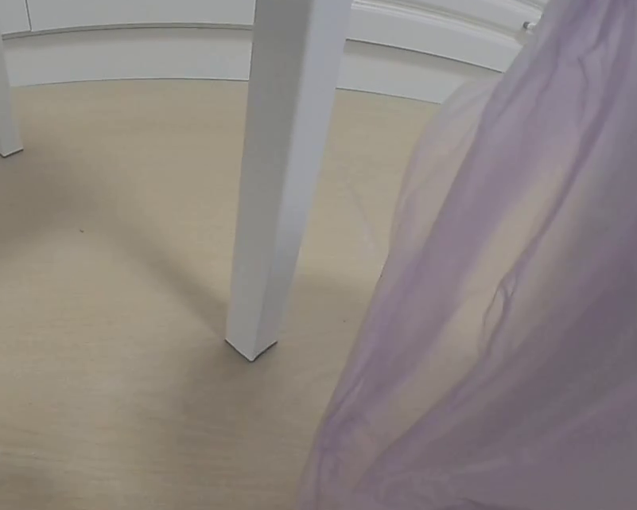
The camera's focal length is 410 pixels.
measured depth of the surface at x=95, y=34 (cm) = 52.9
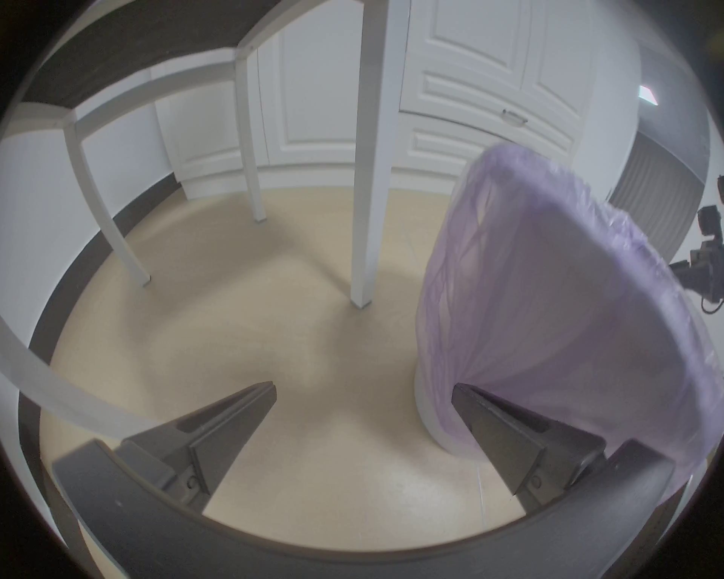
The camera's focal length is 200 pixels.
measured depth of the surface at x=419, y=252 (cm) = 41.2
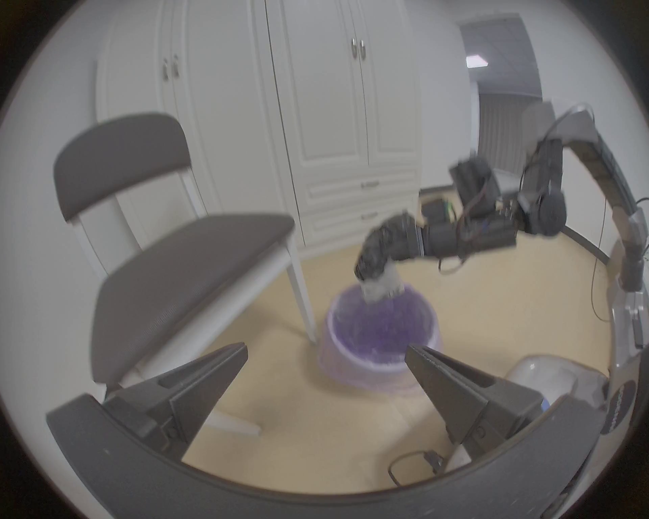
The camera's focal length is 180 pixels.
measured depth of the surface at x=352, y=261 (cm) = 91.8
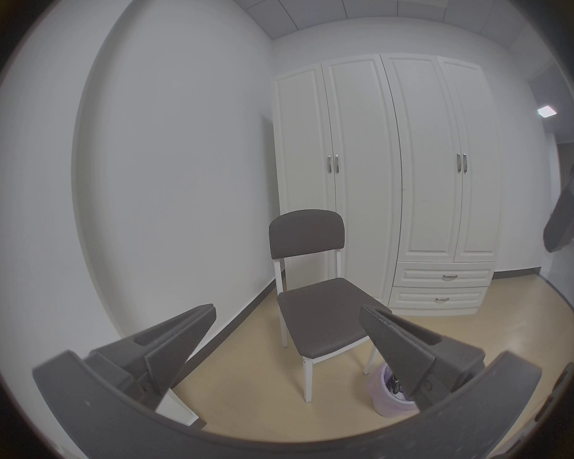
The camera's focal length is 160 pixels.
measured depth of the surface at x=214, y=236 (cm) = 86.7
